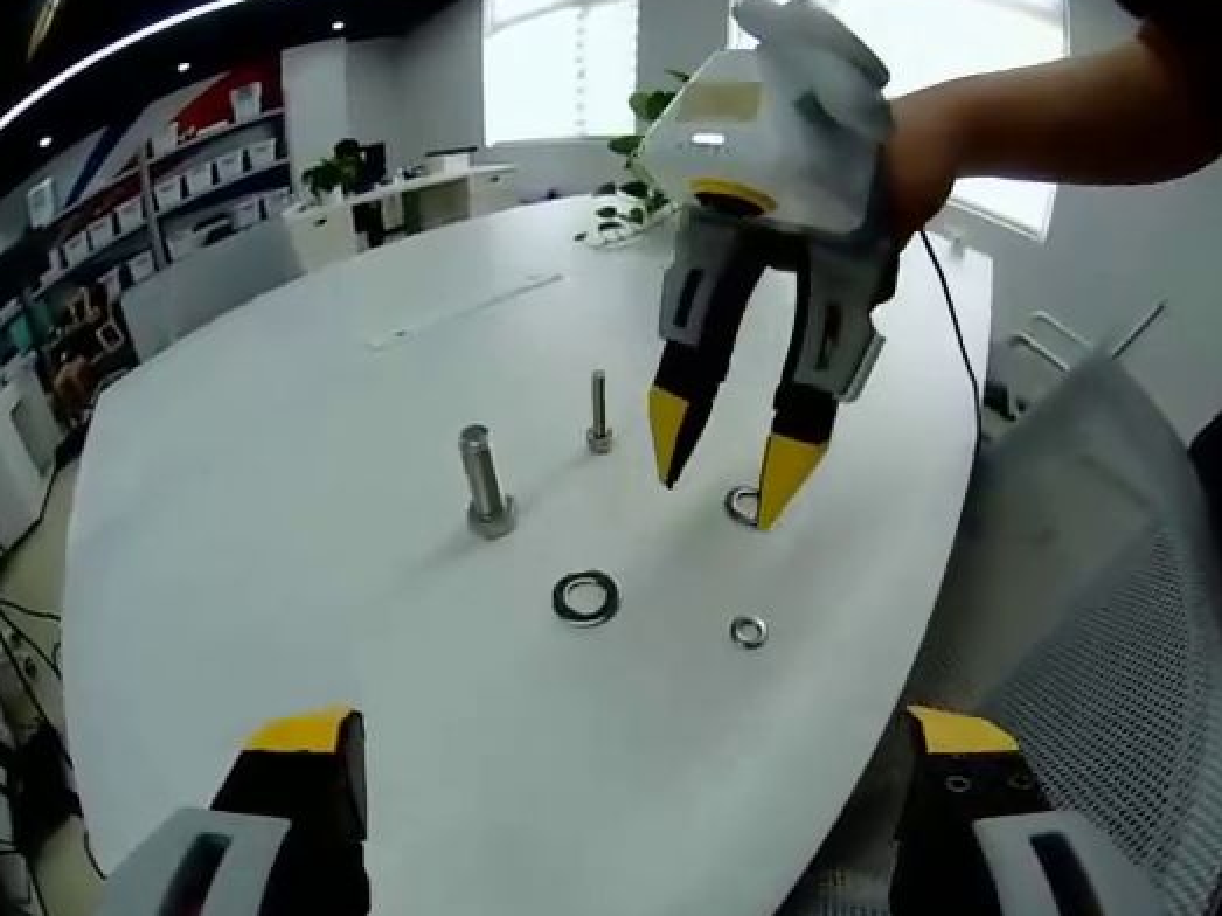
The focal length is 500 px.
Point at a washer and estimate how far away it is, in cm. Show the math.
Pixel: (601, 580)
Endpoints: (552, 599), (618, 599)
Apparent span = 618 - 552 = 66 px
Actual span ~ 3.4 cm
Depth = focal length * actual span / apparent span = 500 * 3.4 / 66 = 25.8 cm
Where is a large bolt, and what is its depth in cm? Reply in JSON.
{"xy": [491, 510], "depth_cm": 28.0}
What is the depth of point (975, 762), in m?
0.069
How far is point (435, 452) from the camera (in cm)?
34.9
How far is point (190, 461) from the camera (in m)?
0.349
